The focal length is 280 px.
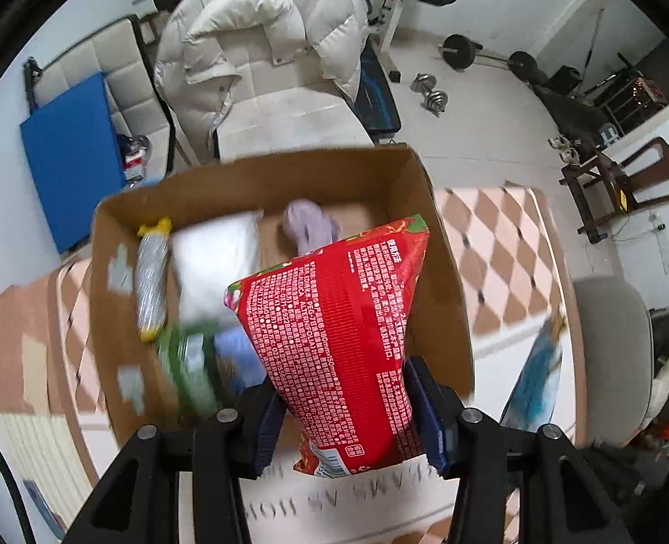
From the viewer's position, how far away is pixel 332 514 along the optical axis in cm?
24.0

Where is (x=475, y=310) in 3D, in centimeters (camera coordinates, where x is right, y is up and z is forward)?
(17.2, -4.6, 31.7)

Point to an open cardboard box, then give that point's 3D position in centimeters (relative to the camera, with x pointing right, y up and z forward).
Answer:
(263, 177), at (-6.9, 9.2, 26.0)

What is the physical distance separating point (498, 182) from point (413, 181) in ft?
4.138

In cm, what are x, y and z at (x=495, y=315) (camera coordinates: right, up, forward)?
(20.6, -5.4, 31.9)

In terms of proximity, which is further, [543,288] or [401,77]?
[401,77]

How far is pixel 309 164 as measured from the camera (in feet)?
0.853

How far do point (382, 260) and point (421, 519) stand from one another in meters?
0.364

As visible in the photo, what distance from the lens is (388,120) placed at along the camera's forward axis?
3.571 ft

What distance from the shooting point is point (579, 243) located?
1250 millimetres

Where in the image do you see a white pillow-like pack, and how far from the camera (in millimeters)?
(212, 264), 263 millimeters

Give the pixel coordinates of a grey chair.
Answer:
(613, 356)

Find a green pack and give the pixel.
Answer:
(189,365)

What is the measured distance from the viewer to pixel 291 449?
256 millimetres

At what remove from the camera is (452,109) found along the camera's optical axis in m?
1.311

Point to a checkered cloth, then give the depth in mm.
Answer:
[507,260], 340 mm

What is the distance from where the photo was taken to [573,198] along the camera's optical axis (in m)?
1.338

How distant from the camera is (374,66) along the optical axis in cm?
112.7

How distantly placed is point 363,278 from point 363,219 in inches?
9.11

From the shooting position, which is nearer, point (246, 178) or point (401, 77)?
point (246, 178)

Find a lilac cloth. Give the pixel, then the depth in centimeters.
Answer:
(309, 225), 28.1 centimeters

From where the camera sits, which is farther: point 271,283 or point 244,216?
point 244,216

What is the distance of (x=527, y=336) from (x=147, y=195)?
19.15 inches
